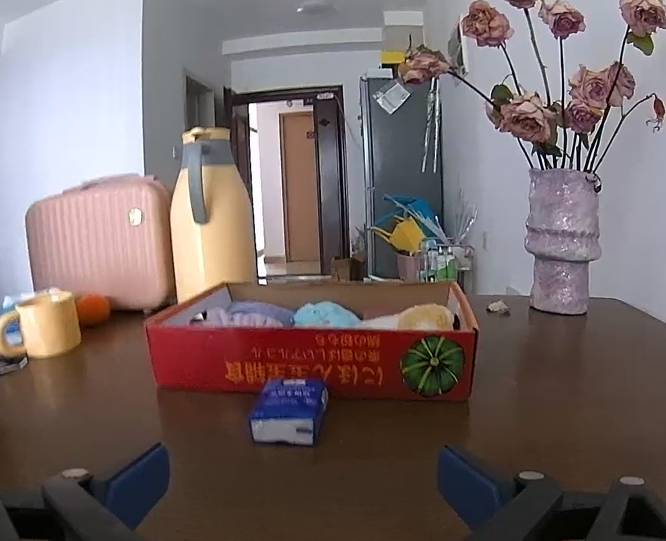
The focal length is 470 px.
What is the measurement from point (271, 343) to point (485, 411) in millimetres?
209

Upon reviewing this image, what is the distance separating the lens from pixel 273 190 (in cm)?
529.7

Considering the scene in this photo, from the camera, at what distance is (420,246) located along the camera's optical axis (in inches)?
106.91

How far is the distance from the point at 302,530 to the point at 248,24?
4.696 m

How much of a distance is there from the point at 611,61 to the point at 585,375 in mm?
748

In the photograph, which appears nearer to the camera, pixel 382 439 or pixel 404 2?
pixel 382 439

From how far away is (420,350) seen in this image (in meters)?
0.408

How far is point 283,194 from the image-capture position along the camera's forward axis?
208.25 inches

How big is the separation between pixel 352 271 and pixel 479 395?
3.879 m

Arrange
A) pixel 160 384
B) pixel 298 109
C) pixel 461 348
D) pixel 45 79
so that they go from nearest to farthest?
pixel 461 348 < pixel 160 384 < pixel 45 79 < pixel 298 109

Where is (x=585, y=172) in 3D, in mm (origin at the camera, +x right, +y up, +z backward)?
(409, 171, -668)

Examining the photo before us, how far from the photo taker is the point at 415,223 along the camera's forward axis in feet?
9.513

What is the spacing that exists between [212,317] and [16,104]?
11.485 ft

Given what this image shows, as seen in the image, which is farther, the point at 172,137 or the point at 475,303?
the point at 172,137

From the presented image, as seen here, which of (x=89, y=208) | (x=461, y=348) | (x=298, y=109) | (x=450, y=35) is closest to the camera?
(x=461, y=348)

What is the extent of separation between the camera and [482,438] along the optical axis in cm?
34.9

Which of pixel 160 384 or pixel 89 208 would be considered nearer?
pixel 160 384

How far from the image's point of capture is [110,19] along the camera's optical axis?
2702 mm

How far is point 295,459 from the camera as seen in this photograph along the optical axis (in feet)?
1.075

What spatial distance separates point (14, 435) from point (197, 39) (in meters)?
4.205

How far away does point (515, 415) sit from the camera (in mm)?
383

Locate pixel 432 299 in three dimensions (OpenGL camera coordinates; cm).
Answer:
(13.5, -3.8, -62.4)

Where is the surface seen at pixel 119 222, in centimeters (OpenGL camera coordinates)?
(-37.5, 9.4, -76.1)
